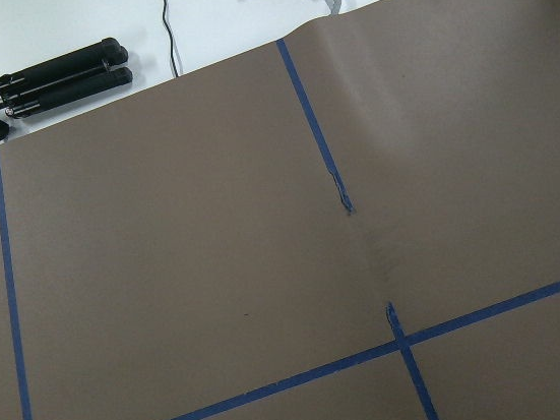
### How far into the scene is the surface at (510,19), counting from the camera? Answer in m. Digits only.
0.570

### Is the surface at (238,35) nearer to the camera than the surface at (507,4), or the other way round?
surface at (507,4)

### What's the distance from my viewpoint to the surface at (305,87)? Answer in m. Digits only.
0.586

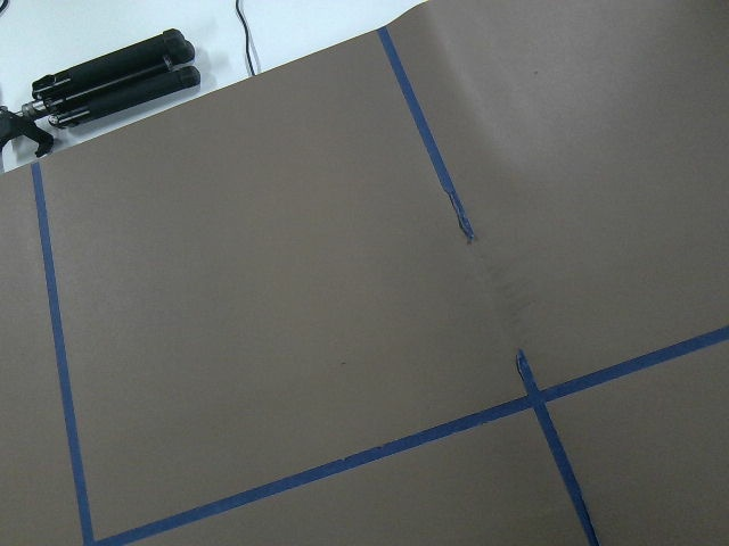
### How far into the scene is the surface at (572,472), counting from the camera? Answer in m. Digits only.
0.418

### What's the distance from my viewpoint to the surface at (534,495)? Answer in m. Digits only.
0.418

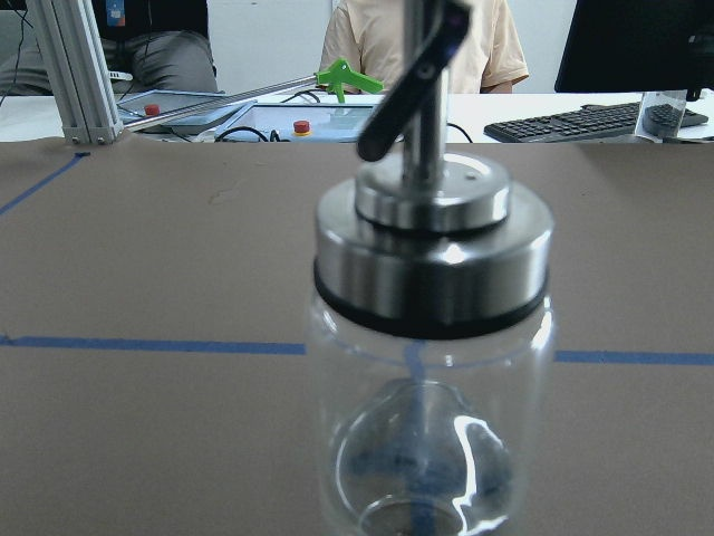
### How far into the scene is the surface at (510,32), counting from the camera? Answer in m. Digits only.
1.467

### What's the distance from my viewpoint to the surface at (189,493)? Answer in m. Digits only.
0.238

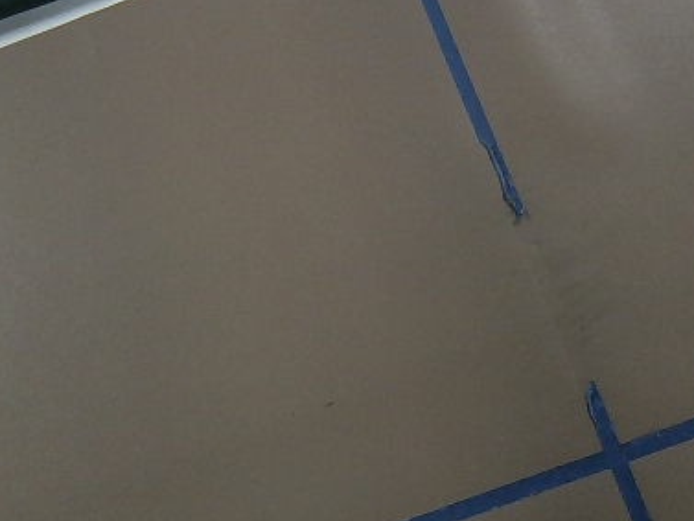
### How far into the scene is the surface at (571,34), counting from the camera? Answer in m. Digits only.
0.541

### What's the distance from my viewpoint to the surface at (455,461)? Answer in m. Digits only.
0.485

